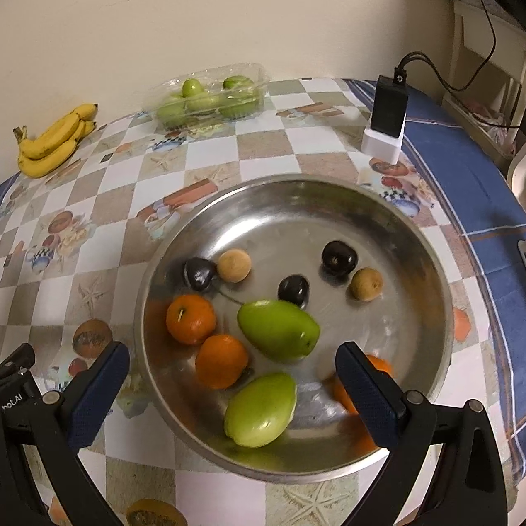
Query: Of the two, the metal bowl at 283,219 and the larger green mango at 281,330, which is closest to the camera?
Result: The larger green mango sits closer.
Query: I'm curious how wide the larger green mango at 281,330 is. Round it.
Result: It's about 4 cm across.
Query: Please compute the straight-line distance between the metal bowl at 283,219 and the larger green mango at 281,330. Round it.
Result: I'd say 11 cm.
